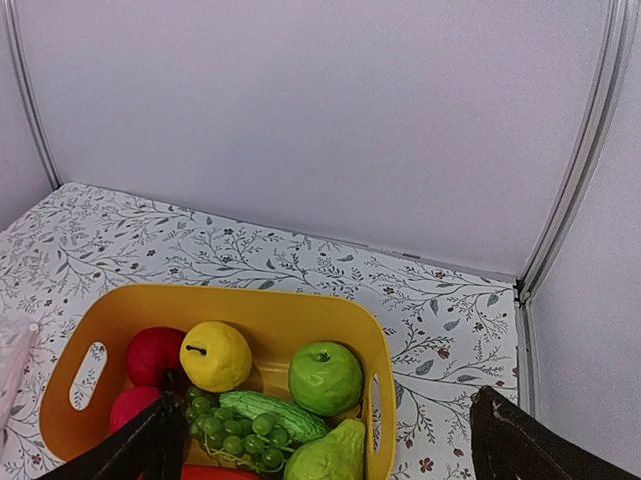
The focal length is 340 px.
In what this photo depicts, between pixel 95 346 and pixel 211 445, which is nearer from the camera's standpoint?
pixel 211 445

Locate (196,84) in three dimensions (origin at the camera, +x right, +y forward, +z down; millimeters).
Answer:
(-207, 502, -254)

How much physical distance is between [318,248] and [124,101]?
1.592 ft

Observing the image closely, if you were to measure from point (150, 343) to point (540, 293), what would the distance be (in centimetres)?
56.7

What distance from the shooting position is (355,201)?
543 mm

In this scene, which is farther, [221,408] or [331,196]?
[331,196]

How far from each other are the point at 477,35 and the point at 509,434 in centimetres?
43.1

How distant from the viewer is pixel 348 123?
0.470 m

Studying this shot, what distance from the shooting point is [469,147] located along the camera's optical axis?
1.418 feet

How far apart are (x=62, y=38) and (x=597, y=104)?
3.239 feet

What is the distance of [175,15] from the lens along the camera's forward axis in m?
0.435

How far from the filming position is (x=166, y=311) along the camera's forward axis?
34.9cm

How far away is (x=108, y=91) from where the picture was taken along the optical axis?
0.562 meters

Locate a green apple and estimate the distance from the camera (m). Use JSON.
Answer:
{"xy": [325, 376], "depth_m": 0.303}

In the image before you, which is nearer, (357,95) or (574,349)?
(574,349)

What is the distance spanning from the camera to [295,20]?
0.400 m

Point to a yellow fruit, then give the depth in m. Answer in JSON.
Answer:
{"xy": [214, 354], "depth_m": 0.310}

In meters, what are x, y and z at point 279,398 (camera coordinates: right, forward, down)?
(-0.046, 0.346, 0.177)

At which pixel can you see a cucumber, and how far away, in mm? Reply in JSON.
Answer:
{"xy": [275, 412], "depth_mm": 300}

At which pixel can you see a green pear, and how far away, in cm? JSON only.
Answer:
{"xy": [331, 455], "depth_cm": 24.3}

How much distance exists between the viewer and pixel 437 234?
20.86 inches
